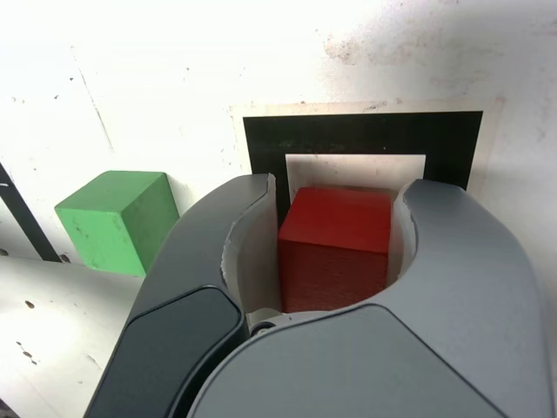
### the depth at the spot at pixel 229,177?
Depth: 175 mm.

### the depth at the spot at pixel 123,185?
Depth: 176 mm.

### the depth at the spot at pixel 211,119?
Depth: 160 mm.

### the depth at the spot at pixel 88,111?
Depth: 175 mm.

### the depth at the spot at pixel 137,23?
Depth: 143 mm.

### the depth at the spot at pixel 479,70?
Depth: 121 mm.

